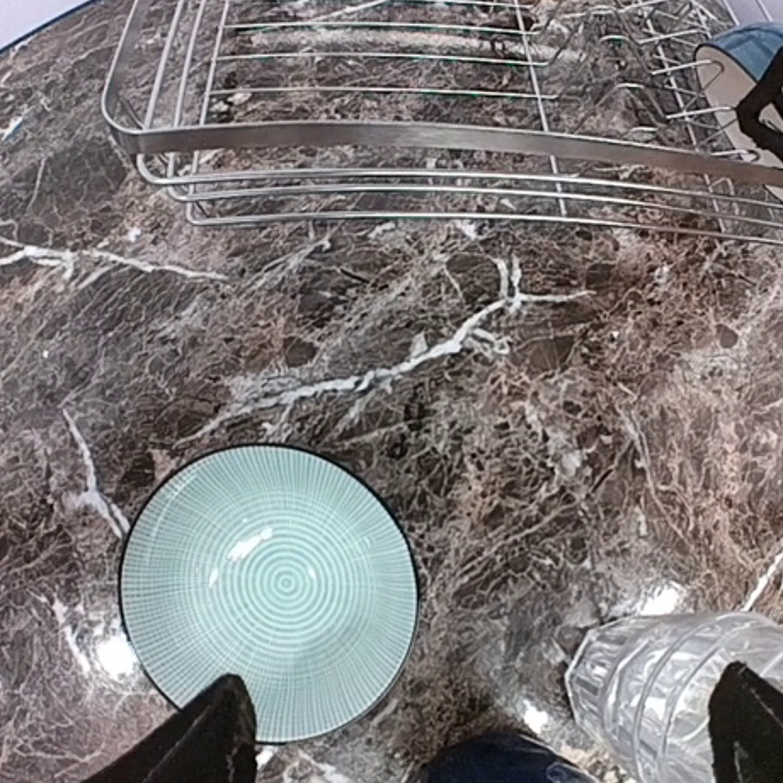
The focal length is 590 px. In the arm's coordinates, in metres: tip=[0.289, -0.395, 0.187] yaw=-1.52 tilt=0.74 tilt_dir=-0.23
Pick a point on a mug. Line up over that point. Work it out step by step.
Mug: pixel (494, 777)
Going straight down, the gripper lands at: (405, 634)
Offset right in the picture: about 0.032 m
Offset up in the picture: about -0.058 m
Picture right, in the arm's axes = (cos(yaw), sin(yaw)) = (cos(-1.52), sin(-1.52)) = (0.051, -0.999)
Picture up, in the arm's axes = (-sin(yaw), cos(yaw)) = (0.999, 0.051)
Move = offset right * picture right + offset up * picture up = 0.032 * (0.051, -0.999) + (-0.058) * (0.999, 0.051) = (-0.056, -0.035) m
Target = tip + move = (0.289, -0.395) + (-0.056, -0.035) = (0.233, -0.430) m
Distance to move = sqrt((-0.056)^2 + (-0.035)^2) = 0.066 m
Lined up before the move (within 0.02 m)? 0.066 >= 0.02, so no
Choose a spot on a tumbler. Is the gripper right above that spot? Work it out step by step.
Tumbler: pixel (625, 676)
Going straight down, the gripper lands at: (405, 634)
Offset right in the picture: about 0.084 m
Offset up in the picture: about -0.021 m
Picture right, in the arm's axes = (cos(yaw), sin(yaw)) = (cos(-1.52), sin(-1.52)) = (0.051, -0.999)
Picture up, in the arm's axes = (-sin(yaw), cos(yaw)) = (0.999, 0.051)
Move = offset right * picture right + offset up * picture up = 0.084 * (0.051, -0.999) + (-0.021) * (0.999, 0.051) = (-0.017, -0.085) m
Target = tip + move = (0.289, -0.395) + (-0.017, -0.085) = (0.272, -0.480) m
Distance to move = sqrt((-0.017)^2 + (-0.085)^2) = 0.087 m
Lined up (within 0.02 m)? 0.087 >= 0.02, so no
